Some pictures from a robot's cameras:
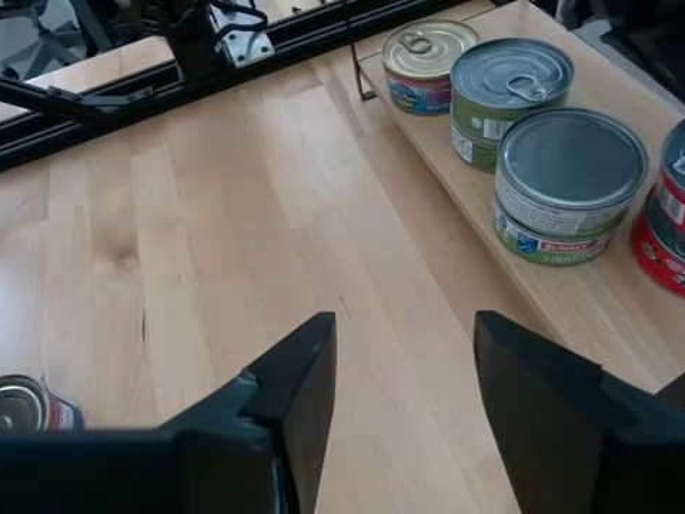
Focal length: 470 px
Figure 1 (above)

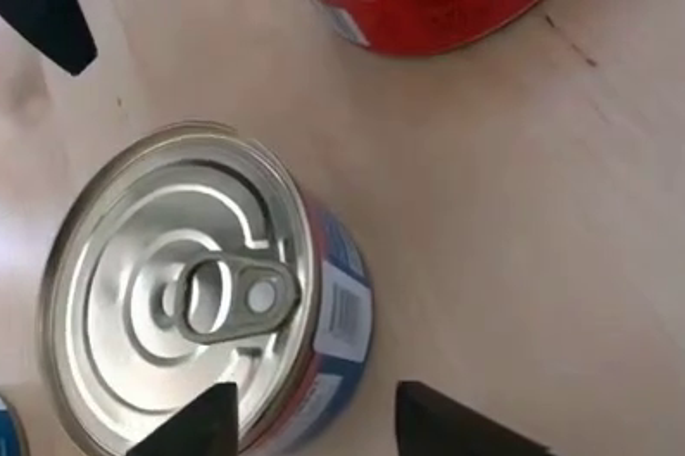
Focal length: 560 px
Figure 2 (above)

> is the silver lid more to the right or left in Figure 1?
right
